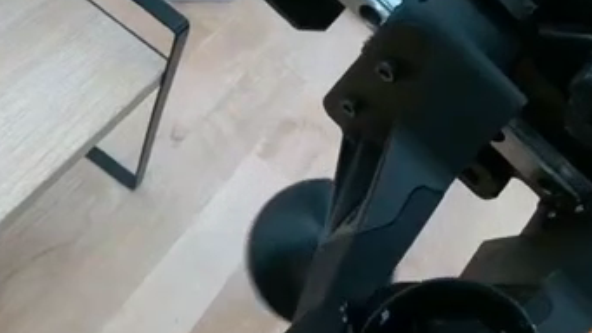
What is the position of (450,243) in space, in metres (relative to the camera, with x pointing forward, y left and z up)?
(0.503, -0.141, -0.070)

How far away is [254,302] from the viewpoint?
40.7 centimetres

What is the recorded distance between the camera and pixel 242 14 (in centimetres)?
53.9

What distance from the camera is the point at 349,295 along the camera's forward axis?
109 millimetres

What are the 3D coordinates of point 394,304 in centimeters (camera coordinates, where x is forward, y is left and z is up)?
(9.4, -1.7, -2.4)

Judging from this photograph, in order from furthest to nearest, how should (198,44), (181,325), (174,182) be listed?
(198,44) → (174,182) → (181,325)

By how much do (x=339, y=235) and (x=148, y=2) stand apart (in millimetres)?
194

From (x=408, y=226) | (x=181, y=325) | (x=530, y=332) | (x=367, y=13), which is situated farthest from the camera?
(x=181, y=325)

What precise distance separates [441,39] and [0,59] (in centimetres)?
22.6

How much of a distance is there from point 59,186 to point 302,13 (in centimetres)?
29.8

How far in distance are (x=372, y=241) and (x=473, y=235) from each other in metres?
0.437

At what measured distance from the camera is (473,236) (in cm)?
51.7

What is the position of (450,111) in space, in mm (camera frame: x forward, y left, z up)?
(110, -30, 11)

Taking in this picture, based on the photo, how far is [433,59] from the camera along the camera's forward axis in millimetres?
107

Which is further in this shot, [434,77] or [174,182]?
[174,182]

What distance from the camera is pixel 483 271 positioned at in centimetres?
13.8

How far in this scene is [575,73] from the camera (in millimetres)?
119

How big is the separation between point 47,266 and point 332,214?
29.6 cm

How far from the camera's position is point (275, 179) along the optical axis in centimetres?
46.5

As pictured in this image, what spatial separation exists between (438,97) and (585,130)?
0.037 metres

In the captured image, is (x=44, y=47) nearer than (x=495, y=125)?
No

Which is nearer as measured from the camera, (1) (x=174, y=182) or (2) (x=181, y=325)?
(2) (x=181, y=325)

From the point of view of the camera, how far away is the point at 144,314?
1.229 ft
